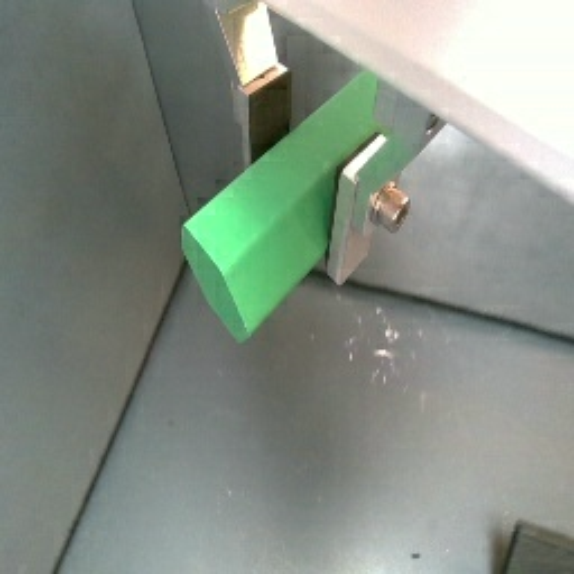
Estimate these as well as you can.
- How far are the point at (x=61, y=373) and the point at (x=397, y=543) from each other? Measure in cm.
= 22.5
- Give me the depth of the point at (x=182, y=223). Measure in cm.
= 30.7
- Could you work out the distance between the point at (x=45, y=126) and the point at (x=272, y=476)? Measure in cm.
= 23.3
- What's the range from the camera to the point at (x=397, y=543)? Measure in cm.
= 21.3
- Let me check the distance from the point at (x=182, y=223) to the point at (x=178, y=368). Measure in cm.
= 9.8
